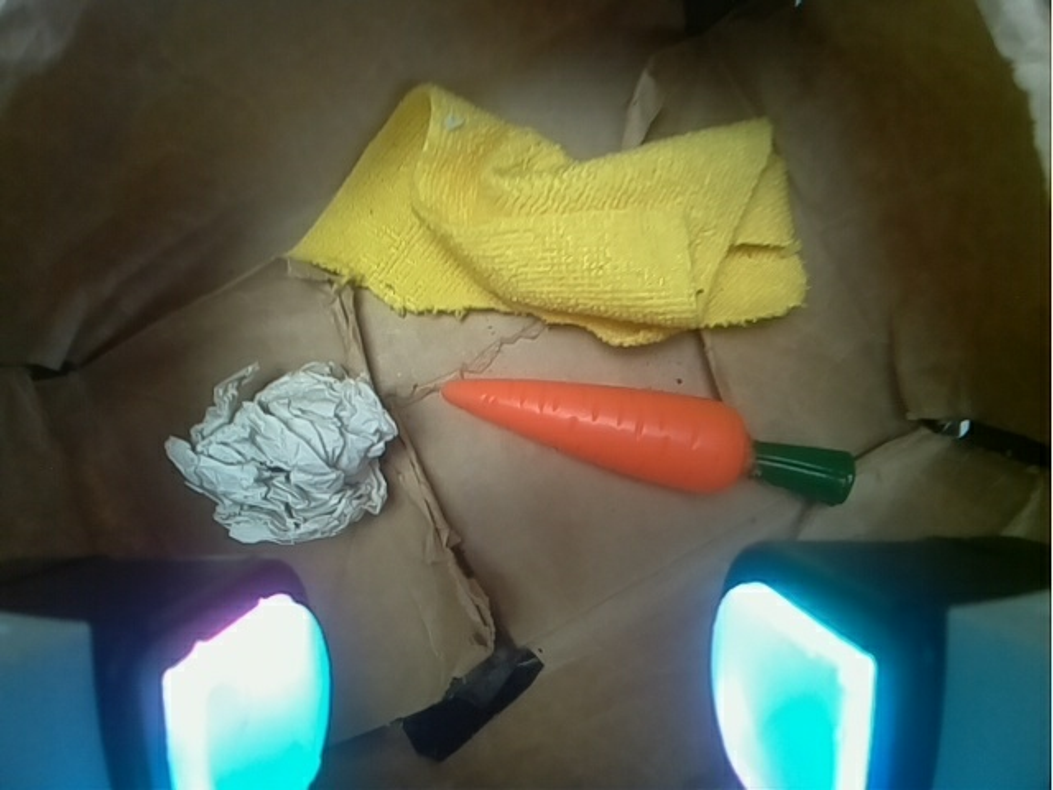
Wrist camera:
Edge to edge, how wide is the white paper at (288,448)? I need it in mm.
I'd estimate 57 millimetres.
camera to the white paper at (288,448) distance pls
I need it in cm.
14.8 centimetres.
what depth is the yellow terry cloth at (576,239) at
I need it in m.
Somewhere near 0.153 metres.
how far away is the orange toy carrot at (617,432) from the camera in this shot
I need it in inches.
Its depth is about 6.8 inches.
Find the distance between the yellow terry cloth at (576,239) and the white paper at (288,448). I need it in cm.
Just about 9.9 centimetres.
